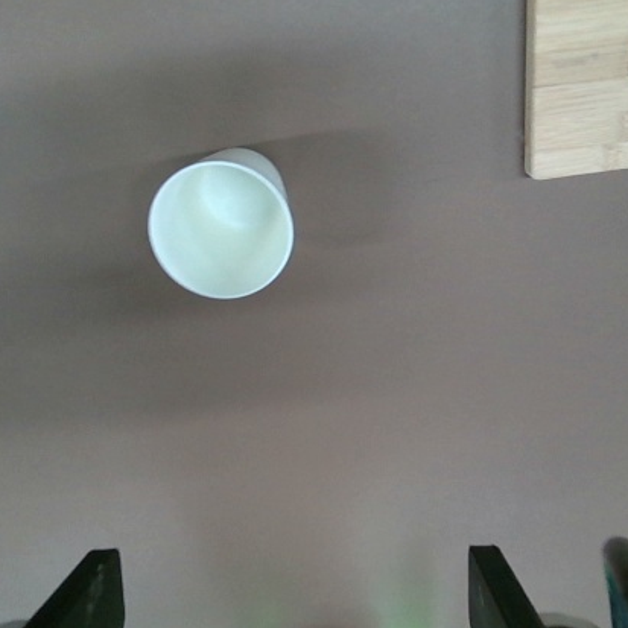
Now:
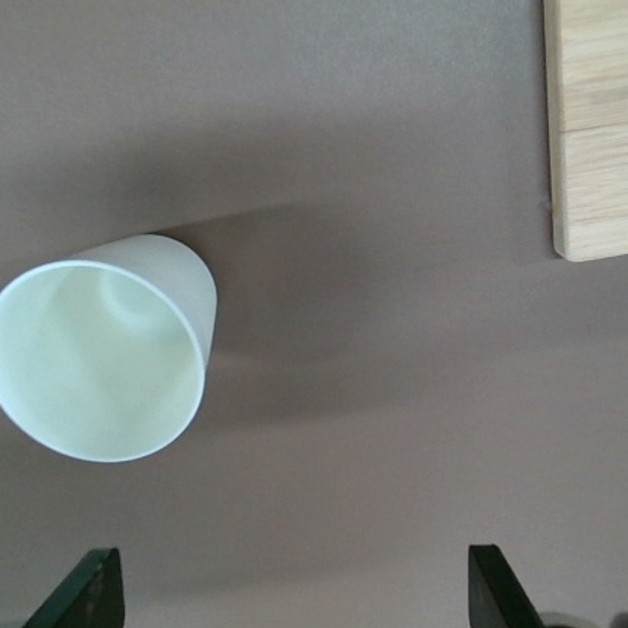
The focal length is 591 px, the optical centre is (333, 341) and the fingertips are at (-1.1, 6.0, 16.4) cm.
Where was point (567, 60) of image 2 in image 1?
[540, 36]
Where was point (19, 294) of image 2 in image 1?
[174, 184]
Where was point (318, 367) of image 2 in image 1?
[355, 250]
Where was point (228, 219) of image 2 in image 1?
[296, 139]
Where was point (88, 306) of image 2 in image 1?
[195, 201]
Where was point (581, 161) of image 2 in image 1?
[545, 108]
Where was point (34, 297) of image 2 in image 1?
[177, 188]
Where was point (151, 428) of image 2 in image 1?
[246, 279]
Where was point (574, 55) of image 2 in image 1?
[544, 33]
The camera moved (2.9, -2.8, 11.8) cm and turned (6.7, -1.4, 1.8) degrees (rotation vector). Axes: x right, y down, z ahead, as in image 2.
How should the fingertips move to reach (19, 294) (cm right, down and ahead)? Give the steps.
Match in image 1: (174, 184)
Lens distortion: small
Corrected for the turn = (174, 184) rotated by (-6.7, 1.4, -1.8) degrees = (189, 261)
Shift in x = 189 - 19 = 170 px
Pixels from centre = 189 - 333 = -144 px
Depth = (focal length * move right - pixels from centre * move ahead) / shift = (591 * 2.9 - (-144) * 11.8) / 170 = (1713.9 - (-1699.2)) / 170 = 3413.1 / 170 = 20.1 cm
Right of the camera = (x - centre x) * depth / focal length = (19 - 333) * 20.1 / 591 = -10.7 cm
Down from the camera = (y - centre y) * depth / focal length = (294 - 341) * 20.1 / 591 = -1.6 cm
Offset = (right, down, depth) - fingertips = (-10.7, -1.6, 20.1) - (-1.1, 6.0, 16.4) = (-9.6, -7.6, 3.7) cm
Between the fingers? no
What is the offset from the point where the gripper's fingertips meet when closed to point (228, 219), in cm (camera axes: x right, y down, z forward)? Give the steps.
Match in image 1: (296, 139)
Lens distortion: small
Corrected for the turn = (296, 139) rotated by (-6.7, 1.4, -1.8) degrees = (306, 215)
Shift in x = 306 - 228 = 78 px
Pixels from centre = 306 - 333 = -27 px
Depth = (focal length * move right - pixels from centre * move ahead) / shift = (591 * 2.9 - (-27) * 11.8) / 78 = (1713.9 - (-318.6)) / 78 = 2032.5 / 78 = 26.1 cm
Right of the camera = (x - centre x) * depth / focal length = (228 - 333) * 26.1 / 591 = -4.6 cm
Down from the camera = (y - centre y) * depth / focal length = (219 - 341) * 26.1 / 591 = -5.4 cm
Offset = (right, down, depth) - fingertips = (-4.6, -5.4, 26.1) - (-1.1, 6.0, 16.4) = (-3.5, -11.4, 9.7) cm
Between the fingers? no
